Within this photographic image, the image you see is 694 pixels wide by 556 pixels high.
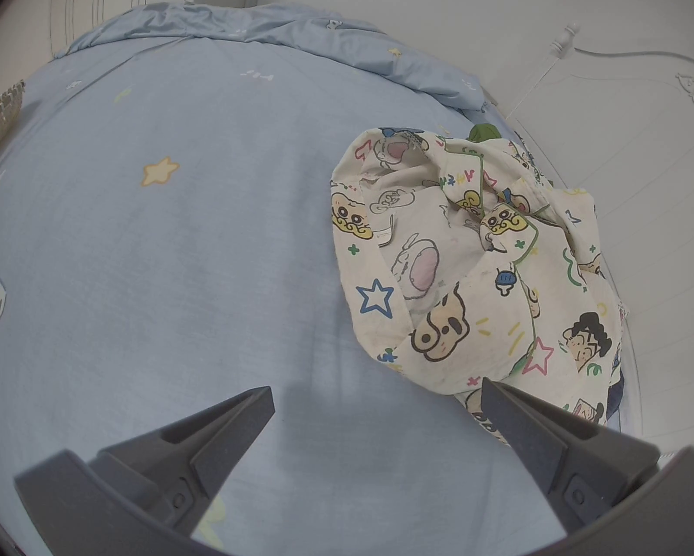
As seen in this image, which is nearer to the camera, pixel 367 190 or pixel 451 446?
pixel 451 446

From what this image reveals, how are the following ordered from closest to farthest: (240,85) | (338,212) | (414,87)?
(338,212)
(240,85)
(414,87)

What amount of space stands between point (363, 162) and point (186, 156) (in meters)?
0.17

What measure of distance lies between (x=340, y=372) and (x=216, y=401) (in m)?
0.07

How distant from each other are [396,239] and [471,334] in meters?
0.09

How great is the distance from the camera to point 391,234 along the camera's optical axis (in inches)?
6.50

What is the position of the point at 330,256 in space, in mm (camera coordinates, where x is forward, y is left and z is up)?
(163, 12, 15)

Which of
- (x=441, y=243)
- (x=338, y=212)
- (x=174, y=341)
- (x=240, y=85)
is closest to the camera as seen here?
(x=174, y=341)

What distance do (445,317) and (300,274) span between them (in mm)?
95

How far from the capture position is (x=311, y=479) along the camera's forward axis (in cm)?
9.7

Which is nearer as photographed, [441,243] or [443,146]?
[441,243]

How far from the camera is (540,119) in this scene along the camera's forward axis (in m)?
0.52

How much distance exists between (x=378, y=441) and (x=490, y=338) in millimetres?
89

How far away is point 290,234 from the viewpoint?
0.529ft

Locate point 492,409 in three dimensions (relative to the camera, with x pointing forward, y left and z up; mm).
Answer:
(75, -60, -56)

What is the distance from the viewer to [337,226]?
6.78 inches

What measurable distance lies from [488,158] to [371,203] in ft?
0.42

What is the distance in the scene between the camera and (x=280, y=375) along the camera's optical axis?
0.12 metres

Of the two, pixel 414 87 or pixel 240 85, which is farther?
pixel 414 87

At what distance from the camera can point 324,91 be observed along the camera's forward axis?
28.3 cm

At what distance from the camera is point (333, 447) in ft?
0.36

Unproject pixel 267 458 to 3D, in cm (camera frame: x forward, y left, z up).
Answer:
(9.7, 4.4, -9.4)

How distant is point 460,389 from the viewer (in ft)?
0.36
